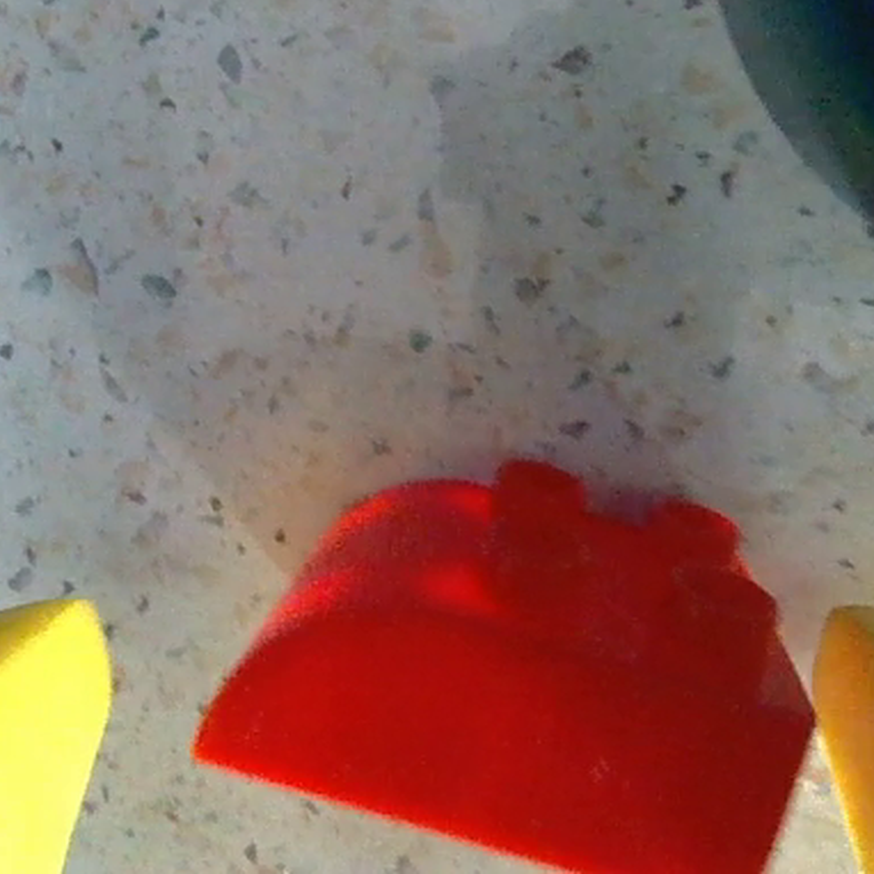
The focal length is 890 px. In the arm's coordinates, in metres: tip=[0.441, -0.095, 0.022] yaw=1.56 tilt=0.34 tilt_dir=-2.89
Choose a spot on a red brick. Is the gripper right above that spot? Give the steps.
Red brick: pixel (504, 678)
Going straight down, the gripper lands at: (458, 650)
Gap right in the picture ≈ 0.006 m
Gap up in the picture ≈ 0.010 m, ignoring height (the point only appears below the landing spot because of the viewpoint)
Picture right, in the arm's axes = (cos(yaw), sin(yaw)) = (cos(1.56), sin(1.56)) = (0.011, 1.000)
Picture up, in the arm's axes = (-sin(yaw), cos(yaw)) = (-1.000, 0.011)
Move = gap right × picture right + gap up × picture up = 0.006 × (0.011, 1.000) + 0.010 × (-1.000, 0.011) = (-0.010, 0.006) m
New position = tip + move = (0.441, -0.095) + (-0.010, 0.006) = (0.431, -0.089) m
Distance to move = √((-0.010)² + 0.006²) = 0.012 m
Lined up (within 0.02 m)? 0.012 < 0.02, so yes
